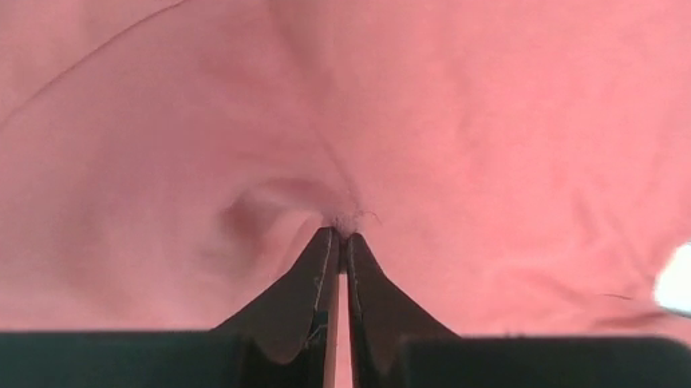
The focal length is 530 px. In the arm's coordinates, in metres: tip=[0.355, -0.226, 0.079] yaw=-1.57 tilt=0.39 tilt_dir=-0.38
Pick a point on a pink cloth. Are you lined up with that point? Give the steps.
Pink cloth: pixel (502, 64)
Going straight down, the gripper lands at: (317, 144)
Offset right in the picture ≈ 0.071 m
Offset up in the picture ≈ 0.028 m
Picture right, in the arm's axes = (cos(yaw), sin(yaw)) = (cos(-1.57), sin(-1.57)) = (0.001, -1.000)
Picture up, in the arm's axes = (-sin(yaw), cos(yaw)) = (1.000, 0.001)
Move = offset right × picture right + offset up × picture up = 0.071 × (0.001, -1.000) + 0.028 × (1.000, 0.001) = (0.028, -0.071) m
Target = tip + move = (0.355, -0.226) + (0.028, -0.071) = (0.383, -0.297) m
Distance to move = √(0.028² + (-0.071)²) = 0.076 m
Lined up (within 0.02 m)? 0.076 ≥ 0.02, so no
